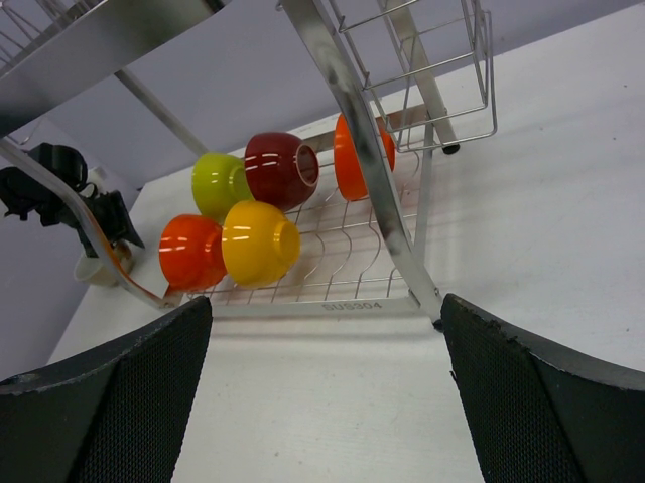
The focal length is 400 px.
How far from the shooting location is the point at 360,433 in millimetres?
390

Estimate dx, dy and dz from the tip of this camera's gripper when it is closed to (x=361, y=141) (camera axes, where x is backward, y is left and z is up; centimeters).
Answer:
(-12.5, -2.3, 9.2)

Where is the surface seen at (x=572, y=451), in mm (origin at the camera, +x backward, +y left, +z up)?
(-70, -43, -36)

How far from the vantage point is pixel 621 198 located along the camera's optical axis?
0.395 meters

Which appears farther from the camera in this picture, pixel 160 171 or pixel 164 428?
pixel 160 171

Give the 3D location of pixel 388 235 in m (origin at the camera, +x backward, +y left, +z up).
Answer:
(-0.315, -0.046, 0.010)

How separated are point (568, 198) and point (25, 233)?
0.967 meters

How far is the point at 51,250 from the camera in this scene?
0.849 meters

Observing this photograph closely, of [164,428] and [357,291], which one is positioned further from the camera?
[357,291]

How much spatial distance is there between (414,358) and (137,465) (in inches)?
13.72

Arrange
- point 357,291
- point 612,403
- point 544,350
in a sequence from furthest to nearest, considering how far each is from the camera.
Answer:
point 357,291, point 544,350, point 612,403

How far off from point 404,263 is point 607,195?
0.242 metres

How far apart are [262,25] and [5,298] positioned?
2.321ft

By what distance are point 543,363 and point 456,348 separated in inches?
2.06

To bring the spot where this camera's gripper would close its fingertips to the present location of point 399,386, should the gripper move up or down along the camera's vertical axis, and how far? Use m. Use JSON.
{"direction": "down", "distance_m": 0.122}

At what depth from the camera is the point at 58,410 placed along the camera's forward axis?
0.064 metres

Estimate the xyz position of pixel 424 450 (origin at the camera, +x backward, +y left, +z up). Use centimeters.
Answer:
(-35.4, -8.5, -18.2)

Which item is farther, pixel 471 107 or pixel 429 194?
pixel 471 107

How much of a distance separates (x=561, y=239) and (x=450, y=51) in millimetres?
401

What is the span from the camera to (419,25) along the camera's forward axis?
62.1 centimetres

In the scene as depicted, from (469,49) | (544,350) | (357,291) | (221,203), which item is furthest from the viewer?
(469,49)

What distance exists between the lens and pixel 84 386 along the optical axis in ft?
0.231

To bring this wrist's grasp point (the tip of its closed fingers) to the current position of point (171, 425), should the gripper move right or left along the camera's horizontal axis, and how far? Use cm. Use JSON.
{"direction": "left", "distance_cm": 4.2}

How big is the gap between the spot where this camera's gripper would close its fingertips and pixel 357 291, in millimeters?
343

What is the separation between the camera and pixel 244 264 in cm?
45.6

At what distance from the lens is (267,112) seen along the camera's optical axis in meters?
0.796

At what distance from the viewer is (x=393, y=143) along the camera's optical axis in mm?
488
